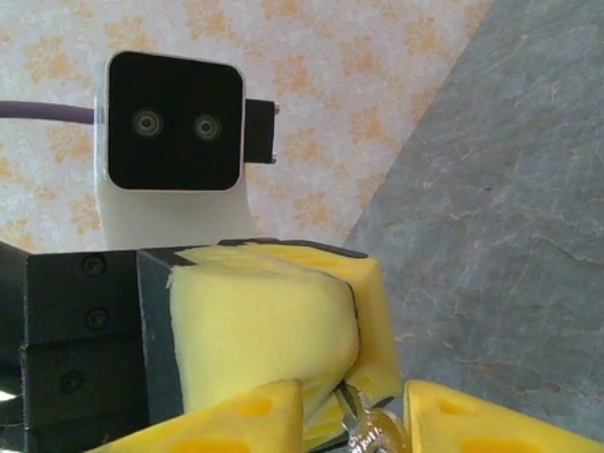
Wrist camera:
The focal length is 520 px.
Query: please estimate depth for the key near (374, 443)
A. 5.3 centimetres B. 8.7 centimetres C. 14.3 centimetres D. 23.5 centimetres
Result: B
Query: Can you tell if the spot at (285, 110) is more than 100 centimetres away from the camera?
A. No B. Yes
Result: A
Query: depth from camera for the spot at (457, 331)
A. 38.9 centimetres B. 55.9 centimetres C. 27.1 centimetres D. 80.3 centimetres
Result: A
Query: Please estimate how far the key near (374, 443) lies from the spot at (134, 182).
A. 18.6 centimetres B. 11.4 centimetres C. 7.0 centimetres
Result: B
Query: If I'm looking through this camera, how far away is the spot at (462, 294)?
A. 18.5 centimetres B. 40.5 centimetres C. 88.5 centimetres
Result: B
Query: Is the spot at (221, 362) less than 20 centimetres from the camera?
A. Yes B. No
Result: A
